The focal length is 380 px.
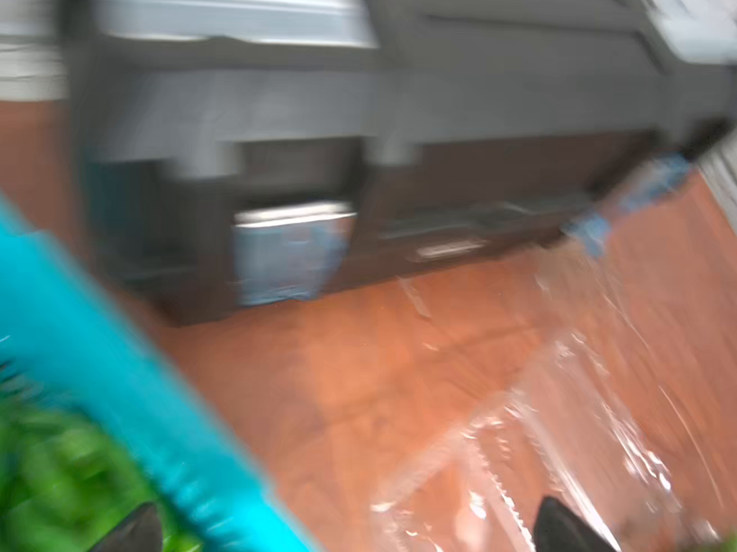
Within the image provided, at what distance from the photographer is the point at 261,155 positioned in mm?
131

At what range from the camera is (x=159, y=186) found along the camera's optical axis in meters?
0.123

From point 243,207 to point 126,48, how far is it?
5.5 cm

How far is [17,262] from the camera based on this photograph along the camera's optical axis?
0.477 ft

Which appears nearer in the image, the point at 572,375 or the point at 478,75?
the point at 478,75

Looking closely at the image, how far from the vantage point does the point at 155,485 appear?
0.583 ft

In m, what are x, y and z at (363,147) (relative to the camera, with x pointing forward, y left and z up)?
(0.145, 0.002, 0.045)

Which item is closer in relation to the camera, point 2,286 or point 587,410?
point 2,286

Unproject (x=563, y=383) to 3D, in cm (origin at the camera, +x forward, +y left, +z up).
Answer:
(33.3, -16.9, -8.8)

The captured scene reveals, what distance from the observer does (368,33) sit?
0.465ft

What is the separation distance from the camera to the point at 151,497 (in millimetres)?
177

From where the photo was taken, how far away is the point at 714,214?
1.686 ft

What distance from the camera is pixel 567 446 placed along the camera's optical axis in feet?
1.020

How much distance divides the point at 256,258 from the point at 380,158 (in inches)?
2.64

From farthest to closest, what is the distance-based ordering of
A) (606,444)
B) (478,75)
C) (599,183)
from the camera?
(606,444), (599,183), (478,75)

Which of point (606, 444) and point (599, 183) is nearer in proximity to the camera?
point (599, 183)

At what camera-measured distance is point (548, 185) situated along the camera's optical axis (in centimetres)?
23.1

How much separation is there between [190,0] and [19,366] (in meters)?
0.197

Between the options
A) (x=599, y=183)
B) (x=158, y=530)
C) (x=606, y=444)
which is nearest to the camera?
(x=158, y=530)

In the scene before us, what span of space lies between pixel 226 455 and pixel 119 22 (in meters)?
0.140

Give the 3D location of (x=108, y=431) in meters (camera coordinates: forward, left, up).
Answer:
(0.183, 0.132, -0.074)

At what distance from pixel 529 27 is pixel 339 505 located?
0.271 metres

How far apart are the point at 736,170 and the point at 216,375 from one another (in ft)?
2.331
